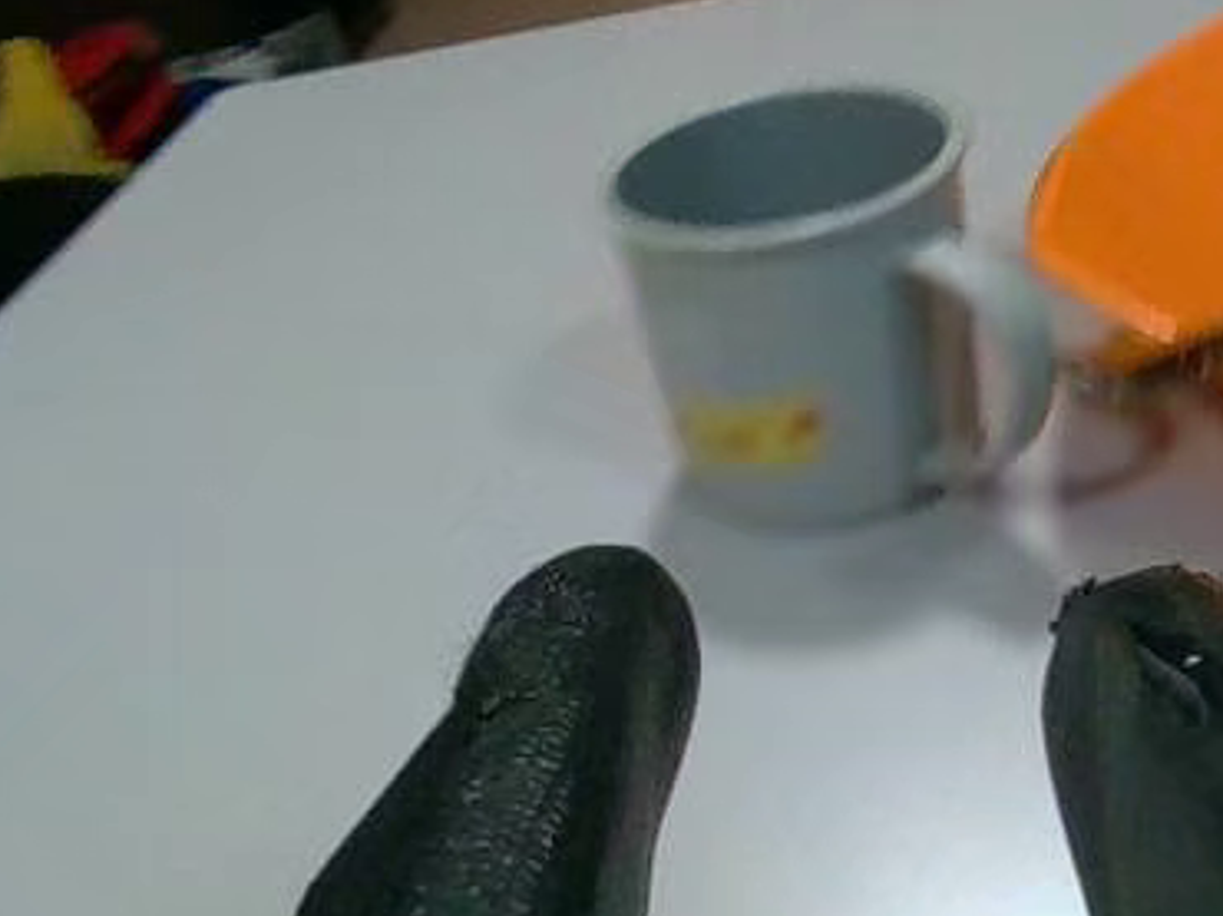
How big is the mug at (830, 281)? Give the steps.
Real size ≈ 10.5 cm
Edge pixels: (769, 98), (905, 506)
Size in the image = √((905 - 769)² + (506 - 98)²) = 430 px
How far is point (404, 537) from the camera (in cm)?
35.4
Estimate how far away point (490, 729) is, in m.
0.073
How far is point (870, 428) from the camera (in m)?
0.302
